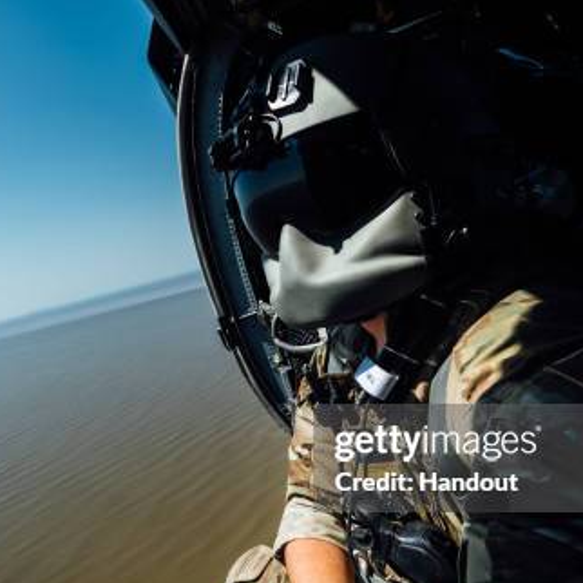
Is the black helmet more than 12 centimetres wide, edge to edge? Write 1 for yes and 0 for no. 1
